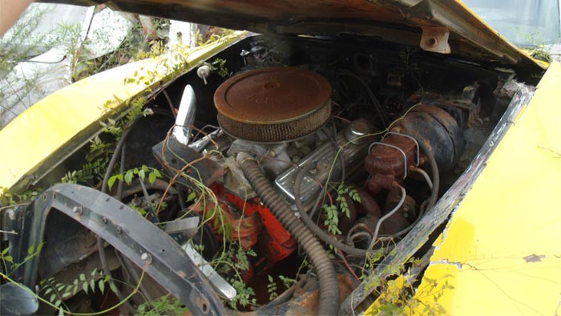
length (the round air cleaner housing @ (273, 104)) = 1.1 feet.
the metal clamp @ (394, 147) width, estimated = 0.3 feet.
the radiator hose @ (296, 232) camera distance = 4.5 feet.
